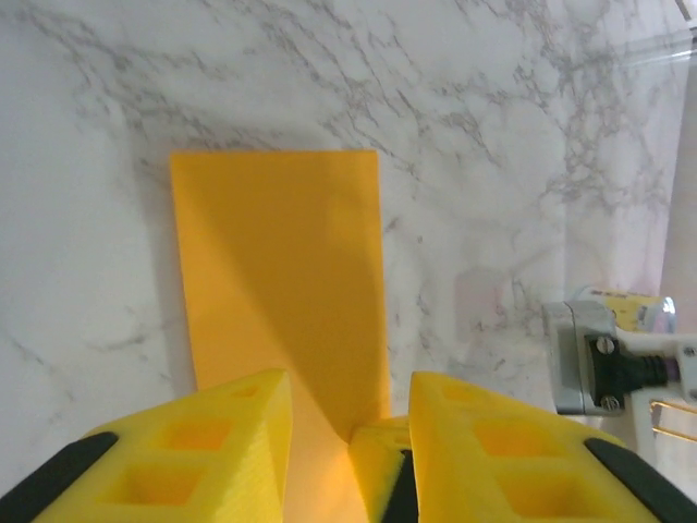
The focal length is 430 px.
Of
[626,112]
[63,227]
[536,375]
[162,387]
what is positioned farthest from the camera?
[626,112]

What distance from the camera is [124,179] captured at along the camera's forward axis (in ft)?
0.421

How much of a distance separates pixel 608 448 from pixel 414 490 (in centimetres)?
12.3

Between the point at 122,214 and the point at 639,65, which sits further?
the point at 639,65

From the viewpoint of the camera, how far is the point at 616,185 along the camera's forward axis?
419 mm

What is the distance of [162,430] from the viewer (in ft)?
0.220

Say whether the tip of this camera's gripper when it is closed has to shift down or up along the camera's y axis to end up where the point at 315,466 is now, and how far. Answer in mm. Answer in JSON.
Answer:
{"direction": "down", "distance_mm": 63}

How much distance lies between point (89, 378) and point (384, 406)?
13.8 centimetres

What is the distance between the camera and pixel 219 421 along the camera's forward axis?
6.9cm

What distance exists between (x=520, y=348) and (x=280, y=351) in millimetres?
210

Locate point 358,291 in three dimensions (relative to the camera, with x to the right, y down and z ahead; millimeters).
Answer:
(5, 15, 195)

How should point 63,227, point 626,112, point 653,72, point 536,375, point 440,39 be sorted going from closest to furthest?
1. point 63,227
2. point 440,39
3. point 536,375
4. point 626,112
5. point 653,72

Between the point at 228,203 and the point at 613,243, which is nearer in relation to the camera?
the point at 228,203

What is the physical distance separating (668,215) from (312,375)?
1.980ft

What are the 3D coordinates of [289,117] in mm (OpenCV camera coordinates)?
(-22, -55, 165)

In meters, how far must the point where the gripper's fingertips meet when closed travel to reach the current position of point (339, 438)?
0.116

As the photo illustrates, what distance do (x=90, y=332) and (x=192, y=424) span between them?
75 mm

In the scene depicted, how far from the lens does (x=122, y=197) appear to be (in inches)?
5.06

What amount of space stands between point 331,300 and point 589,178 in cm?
29.9

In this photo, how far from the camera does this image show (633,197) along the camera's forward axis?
17.98 inches

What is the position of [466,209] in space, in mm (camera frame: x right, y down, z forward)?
(70, -29, 249)

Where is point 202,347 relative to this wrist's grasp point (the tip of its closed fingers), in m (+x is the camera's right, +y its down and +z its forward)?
(-0.052, 0.001, 0.054)

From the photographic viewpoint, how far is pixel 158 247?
137mm

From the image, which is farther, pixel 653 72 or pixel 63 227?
pixel 653 72

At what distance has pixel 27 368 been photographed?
0.117 m

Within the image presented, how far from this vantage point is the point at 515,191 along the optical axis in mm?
285

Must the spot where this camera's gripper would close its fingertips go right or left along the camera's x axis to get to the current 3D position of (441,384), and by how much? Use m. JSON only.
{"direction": "right", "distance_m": 0.017}
